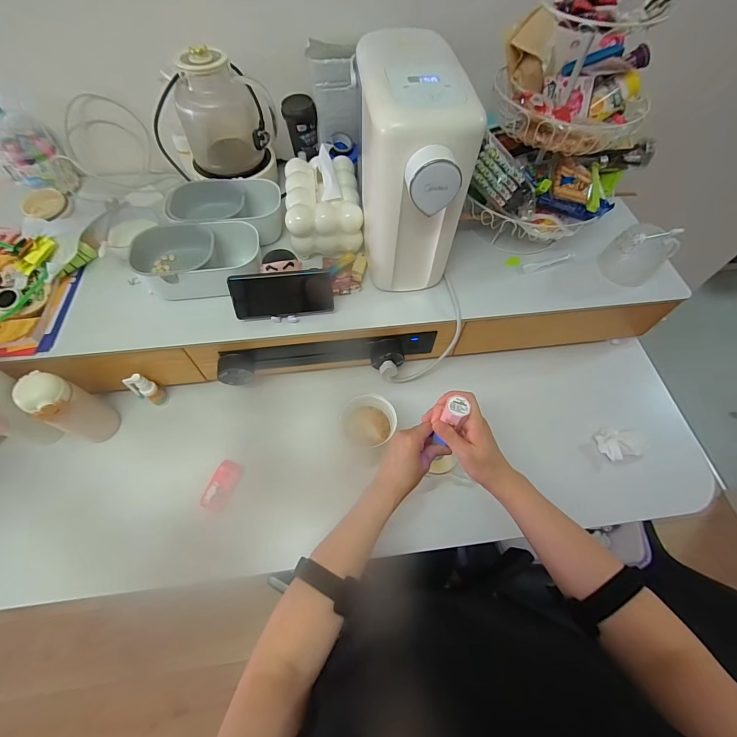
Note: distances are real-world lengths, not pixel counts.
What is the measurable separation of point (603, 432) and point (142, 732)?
1437mm

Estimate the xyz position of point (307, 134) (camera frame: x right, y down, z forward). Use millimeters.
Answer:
(-128, -487, 747)

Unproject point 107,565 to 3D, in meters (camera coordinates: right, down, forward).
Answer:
(-0.766, 0.579, 1.053)

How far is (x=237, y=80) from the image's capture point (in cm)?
64.9

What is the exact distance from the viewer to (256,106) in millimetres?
680

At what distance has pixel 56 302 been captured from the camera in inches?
24.53

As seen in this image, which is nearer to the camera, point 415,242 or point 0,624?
point 415,242

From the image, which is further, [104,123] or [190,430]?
[190,430]

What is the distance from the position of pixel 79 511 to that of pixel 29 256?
0.76 m

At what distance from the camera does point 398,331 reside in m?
0.69

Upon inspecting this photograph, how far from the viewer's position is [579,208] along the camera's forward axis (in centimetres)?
62.4

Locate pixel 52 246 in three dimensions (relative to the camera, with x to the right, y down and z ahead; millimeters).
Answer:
(-558, -216, 635)

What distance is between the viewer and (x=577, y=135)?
53.9 centimetres

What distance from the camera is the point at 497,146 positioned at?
0.55m

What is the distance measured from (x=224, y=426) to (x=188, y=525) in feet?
1.11

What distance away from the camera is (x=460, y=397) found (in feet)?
1.43

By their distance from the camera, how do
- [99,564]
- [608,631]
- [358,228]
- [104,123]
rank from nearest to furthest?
[608,631]
[358,228]
[104,123]
[99,564]

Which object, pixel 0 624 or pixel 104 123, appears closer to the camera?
pixel 104 123

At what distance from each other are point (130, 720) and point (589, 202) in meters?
1.68

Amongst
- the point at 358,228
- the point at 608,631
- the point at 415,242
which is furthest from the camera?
the point at 358,228

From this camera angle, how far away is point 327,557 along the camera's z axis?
1.326 feet

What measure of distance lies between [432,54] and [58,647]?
1821 millimetres

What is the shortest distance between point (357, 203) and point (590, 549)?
613mm
